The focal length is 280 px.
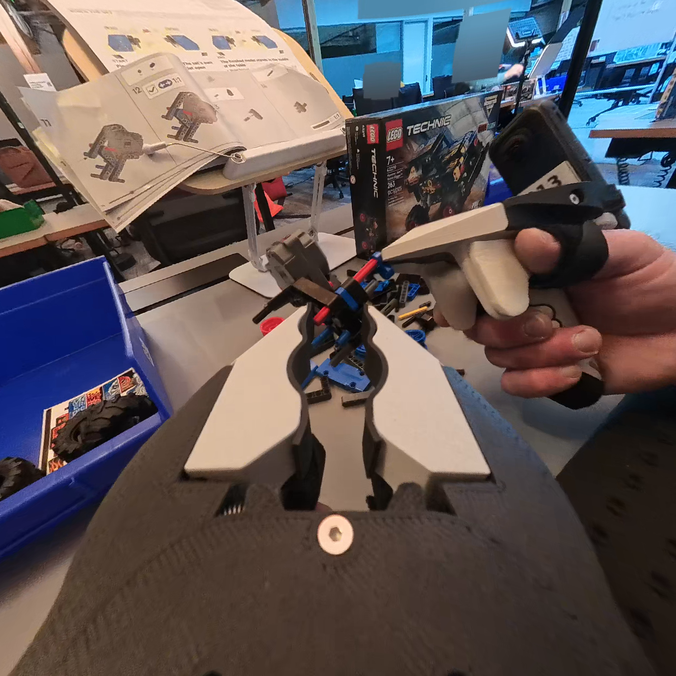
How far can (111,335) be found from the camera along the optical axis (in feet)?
1.316

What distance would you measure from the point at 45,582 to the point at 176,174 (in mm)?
357

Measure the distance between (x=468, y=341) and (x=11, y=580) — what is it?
0.397m

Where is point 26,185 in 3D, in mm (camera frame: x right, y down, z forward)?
(-2994, -1469, 2723)

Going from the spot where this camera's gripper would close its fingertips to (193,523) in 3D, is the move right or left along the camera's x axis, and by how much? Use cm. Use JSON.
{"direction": "left", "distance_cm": 2.8}

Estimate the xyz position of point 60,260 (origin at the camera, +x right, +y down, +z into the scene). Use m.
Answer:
(-1.519, -0.427, 1.554)

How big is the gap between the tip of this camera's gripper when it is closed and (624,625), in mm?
131

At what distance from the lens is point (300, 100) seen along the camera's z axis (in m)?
0.414

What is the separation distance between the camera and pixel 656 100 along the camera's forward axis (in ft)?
10.576

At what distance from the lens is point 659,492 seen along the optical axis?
15.5 centimetres

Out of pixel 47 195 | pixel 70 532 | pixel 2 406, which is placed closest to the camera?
pixel 70 532

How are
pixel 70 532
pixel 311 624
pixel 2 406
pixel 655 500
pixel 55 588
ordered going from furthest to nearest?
pixel 2 406, pixel 70 532, pixel 55 588, pixel 655 500, pixel 311 624

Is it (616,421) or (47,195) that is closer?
(616,421)

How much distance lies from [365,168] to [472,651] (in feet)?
1.457

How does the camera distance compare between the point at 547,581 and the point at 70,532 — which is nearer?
the point at 547,581

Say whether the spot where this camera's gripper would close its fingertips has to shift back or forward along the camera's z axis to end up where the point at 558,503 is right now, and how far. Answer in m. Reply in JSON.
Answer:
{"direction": "back", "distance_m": 0.094}

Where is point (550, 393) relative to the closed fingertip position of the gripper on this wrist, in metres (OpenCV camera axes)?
(0.130, 0.050, 0.022)

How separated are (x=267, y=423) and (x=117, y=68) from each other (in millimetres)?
458

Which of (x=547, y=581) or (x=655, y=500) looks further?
(x=655, y=500)

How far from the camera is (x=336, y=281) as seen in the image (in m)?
0.163

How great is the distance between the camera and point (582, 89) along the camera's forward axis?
4.200 meters

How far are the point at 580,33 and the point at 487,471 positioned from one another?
70.99 inches

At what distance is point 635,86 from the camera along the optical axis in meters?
3.777

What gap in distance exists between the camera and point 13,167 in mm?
2631

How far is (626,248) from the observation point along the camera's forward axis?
0.487ft

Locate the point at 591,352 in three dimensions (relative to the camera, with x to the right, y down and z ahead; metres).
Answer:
(0.142, 0.008, 0.160)

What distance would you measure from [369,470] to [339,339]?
0.105 m
